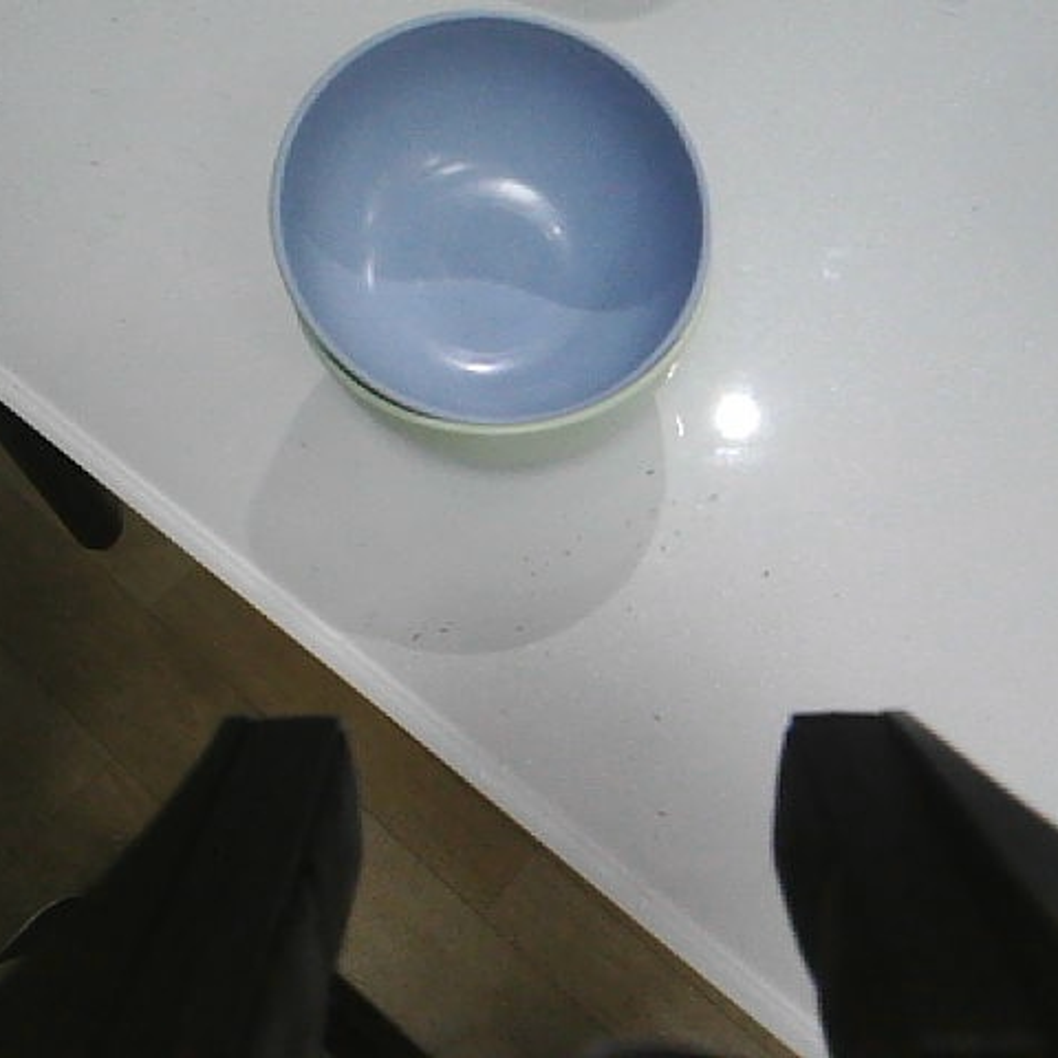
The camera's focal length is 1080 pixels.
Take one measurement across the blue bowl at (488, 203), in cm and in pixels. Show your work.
Physical size ≈ 13.2 cm
Edge pixels: (272, 220), (704, 220)
Apparent size = 704 − 272 = 432 px
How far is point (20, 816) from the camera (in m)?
1.13
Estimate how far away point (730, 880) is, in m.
0.31
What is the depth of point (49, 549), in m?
1.27
